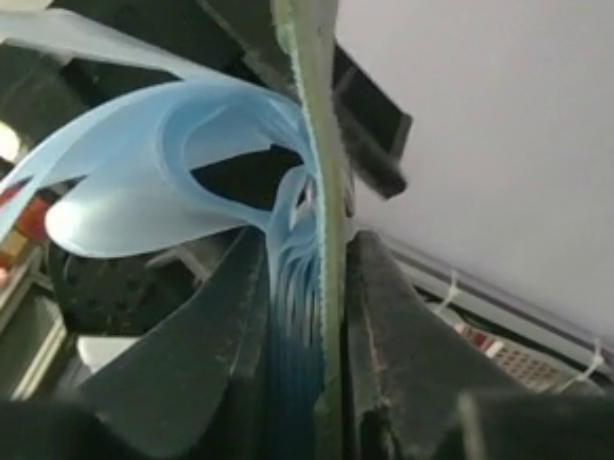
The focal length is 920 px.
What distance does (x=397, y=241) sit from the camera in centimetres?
82.5

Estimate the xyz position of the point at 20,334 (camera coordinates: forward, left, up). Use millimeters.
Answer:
(4246, 1301, -465)

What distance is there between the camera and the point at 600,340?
0.837m

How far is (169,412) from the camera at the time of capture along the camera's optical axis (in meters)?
0.076

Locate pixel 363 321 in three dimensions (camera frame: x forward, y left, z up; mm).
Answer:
(103, -6, -10)

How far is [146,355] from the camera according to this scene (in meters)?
0.094

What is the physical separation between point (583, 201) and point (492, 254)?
0.099m

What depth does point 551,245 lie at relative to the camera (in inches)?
30.90

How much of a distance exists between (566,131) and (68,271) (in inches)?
17.49

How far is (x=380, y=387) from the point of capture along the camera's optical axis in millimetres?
84

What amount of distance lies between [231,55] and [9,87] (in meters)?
0.063

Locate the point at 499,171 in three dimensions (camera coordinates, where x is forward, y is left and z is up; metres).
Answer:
(0.743, -0.157, 0.048)

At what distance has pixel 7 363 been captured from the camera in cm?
416.2

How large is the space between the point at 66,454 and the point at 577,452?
21mm

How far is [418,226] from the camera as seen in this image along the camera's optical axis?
2.652 feet

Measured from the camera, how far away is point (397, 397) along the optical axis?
0.080 meters
